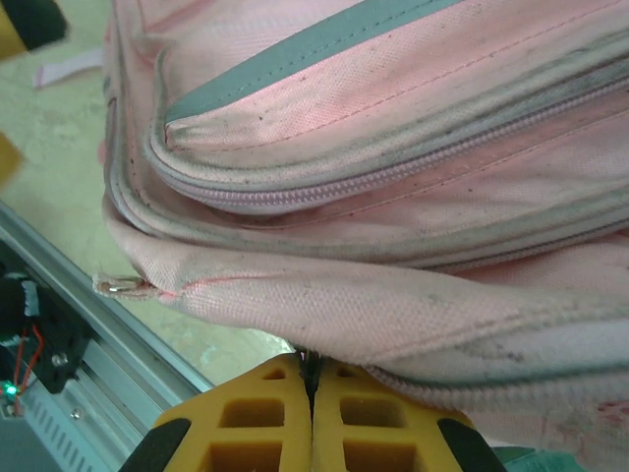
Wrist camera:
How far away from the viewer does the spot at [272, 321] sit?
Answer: Roughly 7.1 cm.
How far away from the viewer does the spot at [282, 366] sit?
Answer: Roughly 8.3 cm.
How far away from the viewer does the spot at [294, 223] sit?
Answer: Roughly 10.4 cm.
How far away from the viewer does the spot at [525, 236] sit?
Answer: Roughly 8.6 cm.
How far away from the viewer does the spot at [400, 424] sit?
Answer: Roughly 6.5 cm.
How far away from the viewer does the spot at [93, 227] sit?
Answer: Roughly 36.6 cm.
